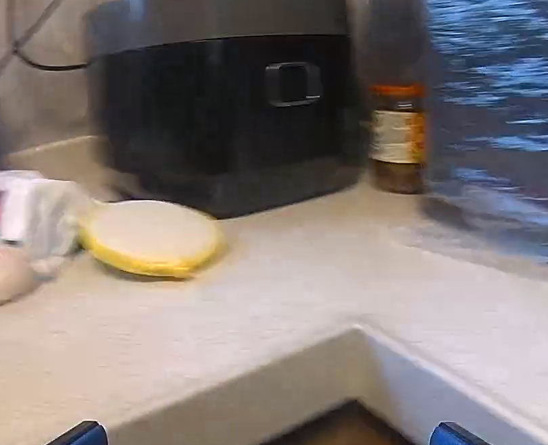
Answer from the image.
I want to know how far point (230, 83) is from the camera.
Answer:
It's roughly 43.2 centimetres from the lens.
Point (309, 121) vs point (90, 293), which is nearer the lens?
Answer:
I'd say point (90, 293).
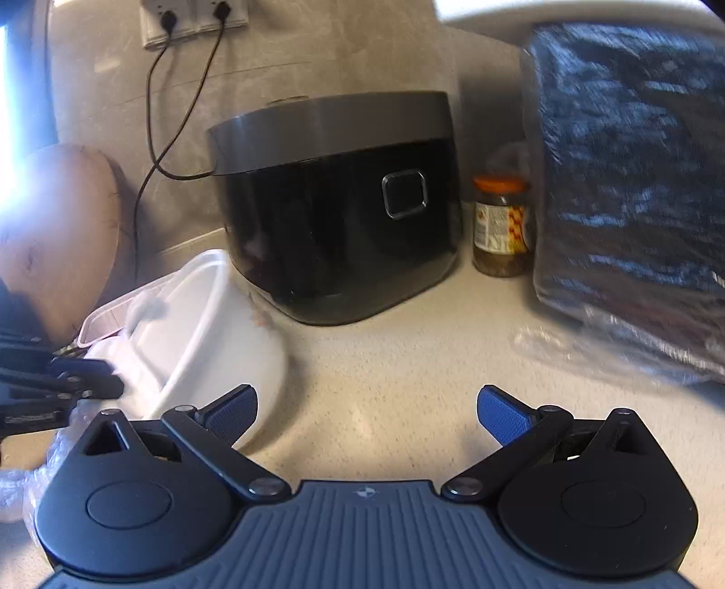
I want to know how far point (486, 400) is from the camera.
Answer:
It's roughly 12.6 centimetres from the lens.
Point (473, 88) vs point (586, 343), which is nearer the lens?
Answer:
I'd say point (586, 343).
